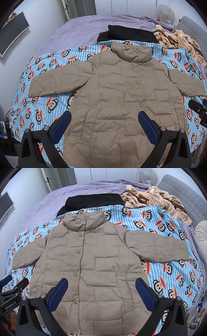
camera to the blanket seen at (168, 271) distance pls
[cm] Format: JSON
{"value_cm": 29.0}
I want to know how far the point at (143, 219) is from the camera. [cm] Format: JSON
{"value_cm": 41.7}
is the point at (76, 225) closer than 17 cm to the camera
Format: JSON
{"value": false}
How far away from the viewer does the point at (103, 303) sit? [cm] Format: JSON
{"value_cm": 23.4}
